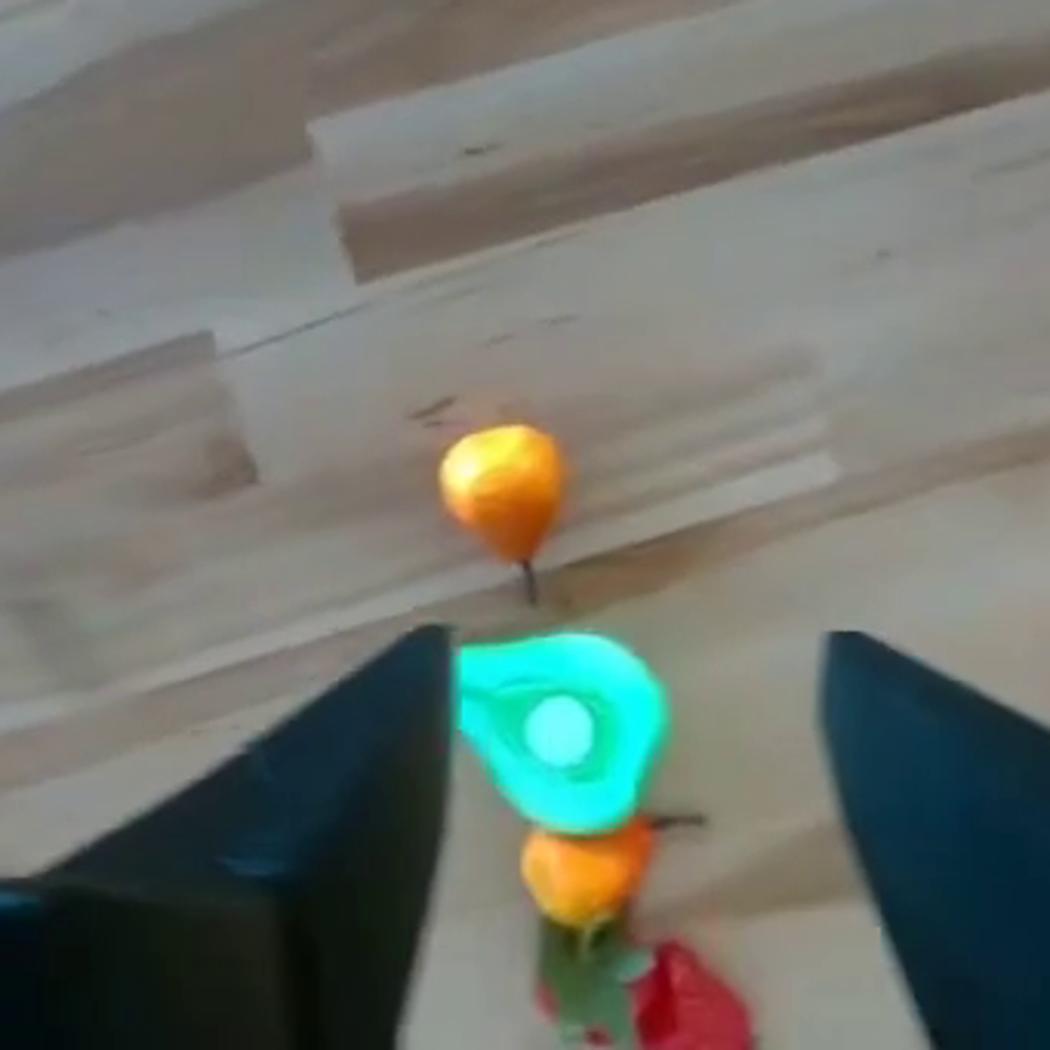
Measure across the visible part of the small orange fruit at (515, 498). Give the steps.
Actual size ≈ 2.9 cm
Opposite edges: (476, 537), (561, 455)
Size in the image = √((561 − 476)² + (537 − 455)²) = 118 px
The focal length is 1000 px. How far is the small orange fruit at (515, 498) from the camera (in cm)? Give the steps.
Distance = focal length × actual size / size in the image = 1000 × 2.9 / 118 = 24.6 cm
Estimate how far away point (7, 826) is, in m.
0.267
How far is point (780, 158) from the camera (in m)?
0.267
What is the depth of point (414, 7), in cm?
25.6
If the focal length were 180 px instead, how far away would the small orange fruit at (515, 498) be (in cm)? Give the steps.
Distance = focal length × actual size / size in the image = 180 × 2.9 / 118 = 4.4 cm
